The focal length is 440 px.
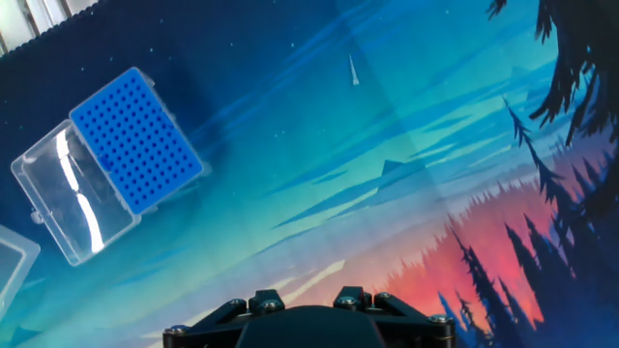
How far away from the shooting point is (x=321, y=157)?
450 millimetres

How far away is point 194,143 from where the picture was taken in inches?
18.03

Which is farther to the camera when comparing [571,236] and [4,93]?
[4,93]

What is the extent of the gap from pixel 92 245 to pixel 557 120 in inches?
19.36

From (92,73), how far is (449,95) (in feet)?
1.23

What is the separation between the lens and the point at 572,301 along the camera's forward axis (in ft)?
1.42

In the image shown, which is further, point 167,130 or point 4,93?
point 4,93

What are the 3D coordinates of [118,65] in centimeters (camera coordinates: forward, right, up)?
(46.4, -20.6, 12.1)

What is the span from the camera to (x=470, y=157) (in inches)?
17.39

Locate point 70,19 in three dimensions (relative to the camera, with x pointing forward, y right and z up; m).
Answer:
(0.469, -0.261, 0.172)

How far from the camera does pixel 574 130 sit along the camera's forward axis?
0.44 m

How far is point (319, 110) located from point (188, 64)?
147 mm

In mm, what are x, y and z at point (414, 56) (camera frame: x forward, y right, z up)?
(447, 103, 126)

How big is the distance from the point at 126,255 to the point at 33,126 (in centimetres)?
17.1

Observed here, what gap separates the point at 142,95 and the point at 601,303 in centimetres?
49.3

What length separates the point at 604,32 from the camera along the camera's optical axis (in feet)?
1.44

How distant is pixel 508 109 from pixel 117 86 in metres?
0.39

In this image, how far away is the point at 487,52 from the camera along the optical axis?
443mm

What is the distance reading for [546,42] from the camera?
17.34 inches

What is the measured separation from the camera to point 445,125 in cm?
44.4
